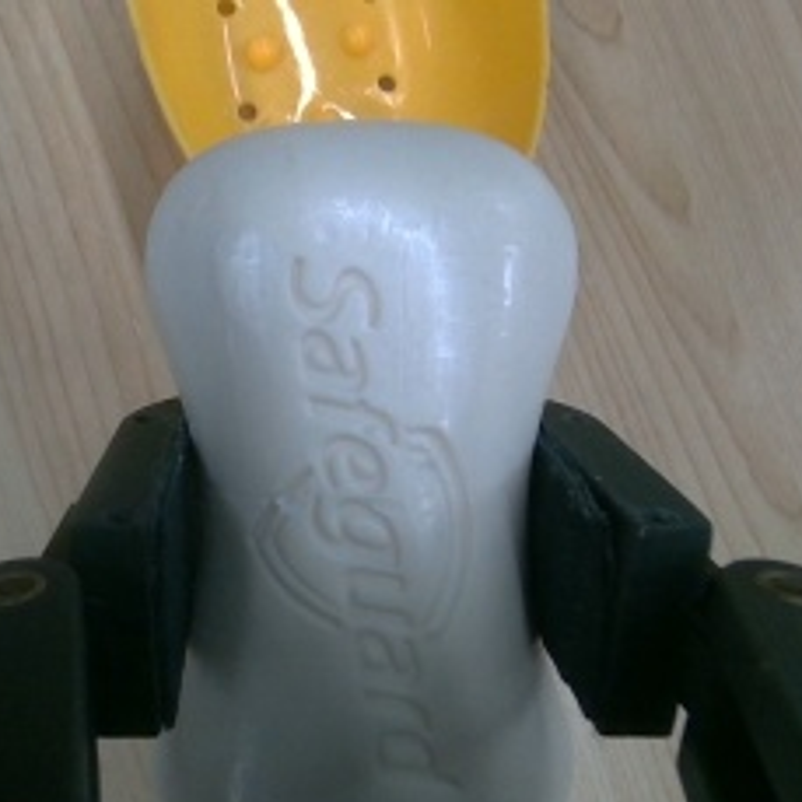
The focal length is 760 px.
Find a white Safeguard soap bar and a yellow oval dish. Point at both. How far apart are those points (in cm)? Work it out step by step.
White Safeguard soap bar: at (362, 246), depth: about 6.9 cm
Yellow oval dish: at (253, 61), depth: about 14.3 cm
Offset across the image: about 5.3 cm
Depth offset = 14.3 - 6.9 = 7.4 cm
Distance = sqrt(offset across the image^2 + depth offset^2) = sqrt(5.3^2 + 7.4^2) = 9.1 cm
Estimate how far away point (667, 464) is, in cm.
19.2
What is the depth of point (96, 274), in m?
0.18
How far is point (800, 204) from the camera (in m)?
0.20
